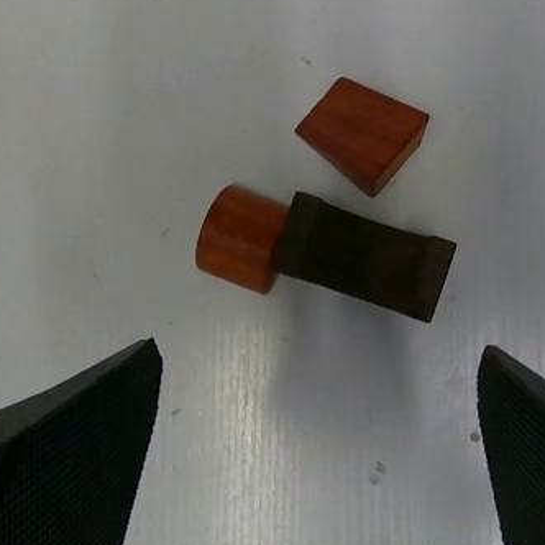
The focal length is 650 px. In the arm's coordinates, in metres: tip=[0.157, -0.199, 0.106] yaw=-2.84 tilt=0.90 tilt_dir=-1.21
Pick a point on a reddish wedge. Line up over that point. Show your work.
Reddish wedge: pixel (363, 133)
Where the gripper would land: (346, 330)
Error right in the picture: about 0.006 m
Error up in the picture: about 0.071 m
Picture right, in the arm's axes = (cos(yaw), sin(yaw)) = (cos(-2.84), sin(-2.84)) = (-0.955, -0.297)
Picture up, in the arm's axes = (-sin(yaw), cos(yaw)) = (0.297, -0.955)
Move = error right * picture right + error up * picture up = 0.006 * (-0.955, -0.297) + 0.071 * (0.297, -0.955) = (0.015, -0.070) m
Goal = tip + move = (0.157, -0.199) + (0.015, -0.070) = (0.172, -0.269) m
Length of the move = sqrt(0.015^2 + (-0.070)^2) = 0.072 m
Lined up before moving (within 0.02 m)? 0.072 >= 0.02, so no
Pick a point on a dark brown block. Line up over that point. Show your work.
Dark brown block: pixel (365, 256)
Where the gripper would land: (346, 330)
Error right in the picture: about 0.008 m
Error up in the picture: about 0.028 m
Picture right, in the arm's axes = (cos(yaw), sin(yaw)) = (cos(-2.84), sin(-2.84)) = (-0.955, -0.297)
Picture up, in the arm's axes = (-sin(yaw), cos(yaw)) = (0.297, -0.955)
Move = error right * picture right + error up * picture up = 0.008 * (-0.955, -0.297) + 0.028 * (0.297, -0.955) = (0.001, -0.029) m
Goal = tip + move = (0.157, -0.199) + (0.001, -0.029) = (0.158, -0.228) m
Length of the move = sqrt(0.001^2 + (-0.029)^2) = 0.029 m
Lined up before moving (within 0.02 m)? 0.029 >= 0.02, so no
